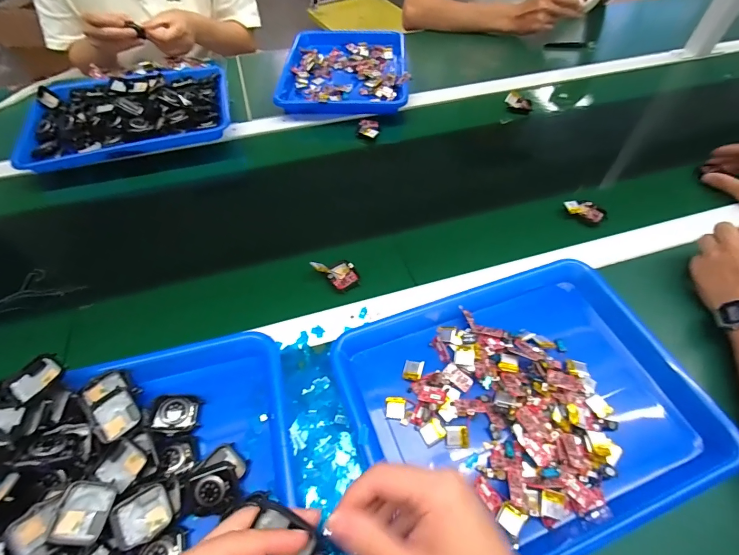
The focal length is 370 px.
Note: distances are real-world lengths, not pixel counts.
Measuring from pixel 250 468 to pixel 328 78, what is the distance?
0.71 m

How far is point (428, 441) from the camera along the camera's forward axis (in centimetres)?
35.4

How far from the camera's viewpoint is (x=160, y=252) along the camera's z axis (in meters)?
0.67

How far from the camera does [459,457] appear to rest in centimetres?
34.8

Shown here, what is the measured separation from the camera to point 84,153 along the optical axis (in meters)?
0.58

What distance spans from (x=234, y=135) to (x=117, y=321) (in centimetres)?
37.0

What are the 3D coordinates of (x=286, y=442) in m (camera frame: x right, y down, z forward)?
(-0.079, 0.156, 0.351)

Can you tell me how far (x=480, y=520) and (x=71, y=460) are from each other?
33.3cm

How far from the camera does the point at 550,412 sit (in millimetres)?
357

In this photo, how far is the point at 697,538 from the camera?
0.32 metres

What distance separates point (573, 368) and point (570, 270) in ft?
0.40

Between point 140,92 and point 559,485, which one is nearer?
point 559,485

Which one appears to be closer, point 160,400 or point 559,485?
point 559,485

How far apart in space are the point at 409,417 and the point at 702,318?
375mm

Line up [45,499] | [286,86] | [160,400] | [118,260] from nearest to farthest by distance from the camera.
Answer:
[45,499], [160,400], [118,260], [286,86]

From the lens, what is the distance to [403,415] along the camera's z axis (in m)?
0.37

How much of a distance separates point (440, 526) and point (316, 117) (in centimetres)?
65.8

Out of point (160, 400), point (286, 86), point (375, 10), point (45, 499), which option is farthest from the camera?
point (375, 10)

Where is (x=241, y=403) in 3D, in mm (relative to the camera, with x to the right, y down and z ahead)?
(-130, 128, 377)

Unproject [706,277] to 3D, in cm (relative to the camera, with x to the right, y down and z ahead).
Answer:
(39.2, 0.0, 43.1)

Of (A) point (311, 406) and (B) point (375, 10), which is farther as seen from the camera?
(B) point (375, 10)

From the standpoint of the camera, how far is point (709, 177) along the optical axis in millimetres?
562

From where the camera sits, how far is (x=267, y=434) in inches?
14.23
